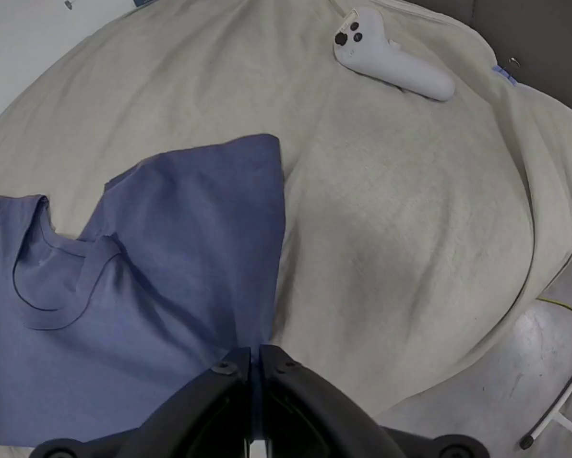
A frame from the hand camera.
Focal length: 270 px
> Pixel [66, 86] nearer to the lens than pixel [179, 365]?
no
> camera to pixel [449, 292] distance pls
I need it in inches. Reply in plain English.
Looks like 5.6 inches.
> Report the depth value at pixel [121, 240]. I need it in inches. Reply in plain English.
Pixel [121, 240] sits about 7.0 inches away.
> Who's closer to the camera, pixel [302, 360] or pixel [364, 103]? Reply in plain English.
Pixel [302, 360], I think.
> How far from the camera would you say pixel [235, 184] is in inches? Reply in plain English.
Approximately 7.2 inches.
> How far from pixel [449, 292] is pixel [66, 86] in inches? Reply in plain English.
About 27.2 inches apart.
